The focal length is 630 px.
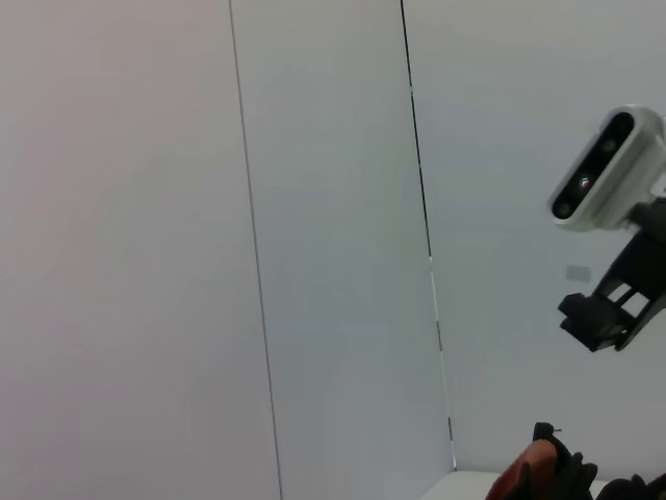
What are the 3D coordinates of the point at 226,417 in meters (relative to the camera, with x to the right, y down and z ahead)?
(-0.081, 0.133, 0.515)

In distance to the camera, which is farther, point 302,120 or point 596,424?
point 596,424

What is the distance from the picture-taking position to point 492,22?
0.854m

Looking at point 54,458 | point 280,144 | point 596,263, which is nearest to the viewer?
point 54,458

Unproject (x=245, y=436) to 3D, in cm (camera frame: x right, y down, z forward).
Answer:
(-6.8, 15.4, 53.2)

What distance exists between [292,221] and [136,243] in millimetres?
203

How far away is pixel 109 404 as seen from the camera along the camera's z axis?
1.376ft

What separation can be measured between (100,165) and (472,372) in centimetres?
63.6

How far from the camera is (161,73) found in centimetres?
49.0

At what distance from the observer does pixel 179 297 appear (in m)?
0.483

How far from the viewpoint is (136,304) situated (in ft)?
1.463

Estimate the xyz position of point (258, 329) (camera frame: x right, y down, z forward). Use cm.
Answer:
(-6.0, 6.8, 56.1)

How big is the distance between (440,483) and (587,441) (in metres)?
0.200

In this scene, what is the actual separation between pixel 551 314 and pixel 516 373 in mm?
96

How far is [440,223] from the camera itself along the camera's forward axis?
35.99 inches

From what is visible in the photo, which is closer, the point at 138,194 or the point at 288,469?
the point at 138,194

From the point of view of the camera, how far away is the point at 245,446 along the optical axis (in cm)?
53.1

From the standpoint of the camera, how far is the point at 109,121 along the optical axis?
443mm

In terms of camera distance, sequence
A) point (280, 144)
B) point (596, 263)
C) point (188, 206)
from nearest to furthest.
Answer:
point (188, 206)
point (280, 144)
point (596, 263)

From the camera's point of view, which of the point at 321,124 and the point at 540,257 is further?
the point at 540,257

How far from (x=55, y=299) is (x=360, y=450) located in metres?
0.411

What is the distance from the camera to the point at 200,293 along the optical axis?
50.3 cm

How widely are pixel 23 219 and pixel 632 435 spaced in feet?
2.462
